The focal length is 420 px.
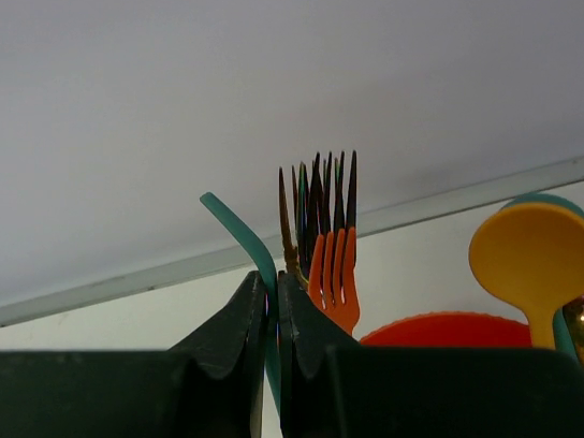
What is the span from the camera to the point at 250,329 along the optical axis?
3.92 inches

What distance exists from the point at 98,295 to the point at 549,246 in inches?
15.27

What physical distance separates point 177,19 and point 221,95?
54 millimetres

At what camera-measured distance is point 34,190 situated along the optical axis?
1.057 feet

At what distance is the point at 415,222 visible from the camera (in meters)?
0.35

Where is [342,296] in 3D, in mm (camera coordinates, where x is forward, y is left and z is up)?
(186, -22, -34)

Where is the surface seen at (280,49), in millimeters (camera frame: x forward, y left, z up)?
(253, 7, 101)

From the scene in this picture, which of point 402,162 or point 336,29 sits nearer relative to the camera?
point 336,29

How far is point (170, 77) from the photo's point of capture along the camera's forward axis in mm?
260

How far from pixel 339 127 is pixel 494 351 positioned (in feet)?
0.92

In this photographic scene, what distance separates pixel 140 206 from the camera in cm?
34.7

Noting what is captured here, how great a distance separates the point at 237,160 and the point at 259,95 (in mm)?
59

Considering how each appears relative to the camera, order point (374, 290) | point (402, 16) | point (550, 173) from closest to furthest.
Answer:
point (402, 16), point (374, 290), point (550, 173)

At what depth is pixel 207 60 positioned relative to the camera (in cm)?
25.4

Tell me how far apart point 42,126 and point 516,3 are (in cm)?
30.5

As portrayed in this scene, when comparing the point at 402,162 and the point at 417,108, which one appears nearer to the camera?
the point at 417,108

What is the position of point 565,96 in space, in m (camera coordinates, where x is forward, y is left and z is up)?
(0.300, -0.189, 0.085)

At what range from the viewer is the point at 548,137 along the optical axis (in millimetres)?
329

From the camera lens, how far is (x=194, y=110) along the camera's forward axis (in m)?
0.28

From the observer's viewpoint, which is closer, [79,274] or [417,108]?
[417,108]

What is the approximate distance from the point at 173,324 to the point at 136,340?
36 mm

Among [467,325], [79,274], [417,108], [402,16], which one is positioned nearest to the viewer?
[467,325]

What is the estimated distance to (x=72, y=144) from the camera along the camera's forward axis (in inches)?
11.47
